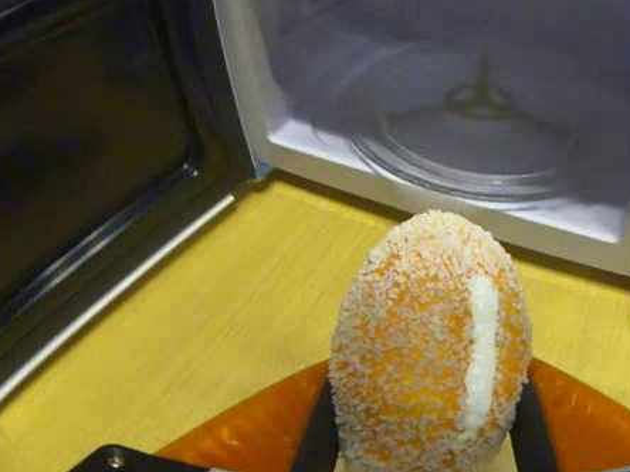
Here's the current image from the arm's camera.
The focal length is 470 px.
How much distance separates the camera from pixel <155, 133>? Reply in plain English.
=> I'd estimate 0.280 m.
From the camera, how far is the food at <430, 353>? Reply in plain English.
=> I'd estimate 0.115 m.
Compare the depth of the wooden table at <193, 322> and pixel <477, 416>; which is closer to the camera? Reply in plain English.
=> Pixel <477, 416> is closer.
